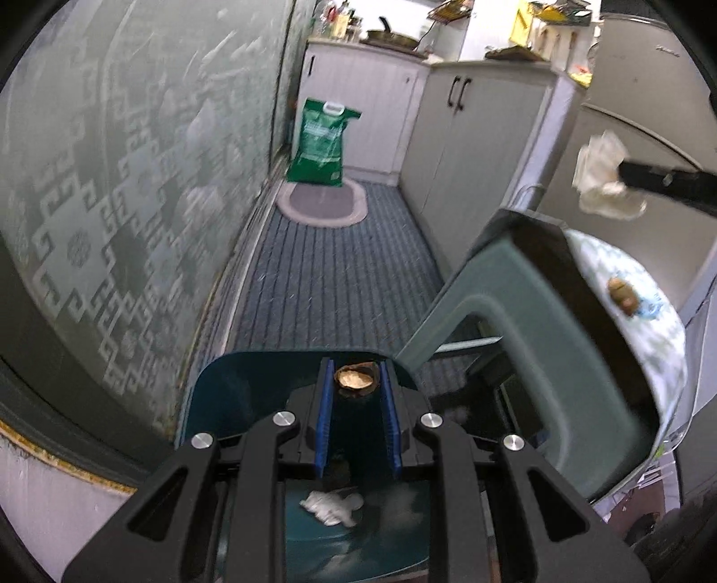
- Does the camera see the open teal bin at pixel [233, 390] from a shorter distance than the oval mat at pixel [322, 204]?
- yes
- How much distance separates the camera from the grey chair at pixel [515, 323] (millimeters)?
- 205 mm
- the camera and the green bag at pixel [320, 143] less than 800 mm apart?
- no
